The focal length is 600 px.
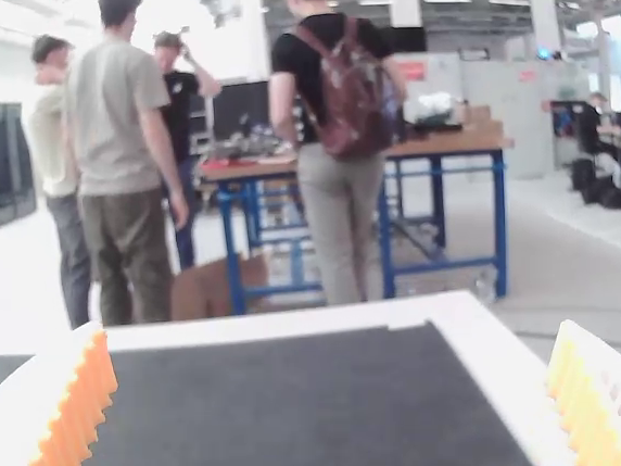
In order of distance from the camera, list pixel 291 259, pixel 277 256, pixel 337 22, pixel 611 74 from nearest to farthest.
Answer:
pixel 337 22 < pixel 291 259 < pixel 277 256 < pixel 611 74

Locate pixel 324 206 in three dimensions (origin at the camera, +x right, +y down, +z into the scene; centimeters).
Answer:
(5.5, -10.6, 245.3)

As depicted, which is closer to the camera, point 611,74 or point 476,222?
point 476,222

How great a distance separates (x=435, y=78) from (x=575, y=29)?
96.27 inches

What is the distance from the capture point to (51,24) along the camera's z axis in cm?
784.2

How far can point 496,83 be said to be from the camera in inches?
325.02

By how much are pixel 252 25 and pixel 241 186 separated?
483.4cm

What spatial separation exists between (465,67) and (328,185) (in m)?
6.597

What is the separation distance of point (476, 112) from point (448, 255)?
5.125ft

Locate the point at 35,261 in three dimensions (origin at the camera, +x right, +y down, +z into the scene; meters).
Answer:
(-3.069, 0.297, 6.002)

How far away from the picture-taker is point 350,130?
7.462 ft

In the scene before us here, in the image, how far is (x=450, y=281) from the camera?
415.3 centimetres

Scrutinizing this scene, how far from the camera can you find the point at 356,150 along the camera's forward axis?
2315 millimetres

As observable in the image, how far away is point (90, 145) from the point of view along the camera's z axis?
89.37 inches

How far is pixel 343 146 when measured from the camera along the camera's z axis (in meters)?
2.301

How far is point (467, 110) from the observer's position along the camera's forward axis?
130.25 inches

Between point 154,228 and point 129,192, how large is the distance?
192mm

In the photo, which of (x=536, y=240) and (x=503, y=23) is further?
(x=503, y=23)

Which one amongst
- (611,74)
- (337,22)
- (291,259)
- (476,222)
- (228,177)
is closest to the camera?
(337,22)

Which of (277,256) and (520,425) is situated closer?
(520,425)

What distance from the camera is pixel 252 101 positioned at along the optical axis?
339.9 cm

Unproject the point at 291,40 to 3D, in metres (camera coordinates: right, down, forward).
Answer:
(-0.076, -0.749, 2.223)

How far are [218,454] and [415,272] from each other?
122.38 inches
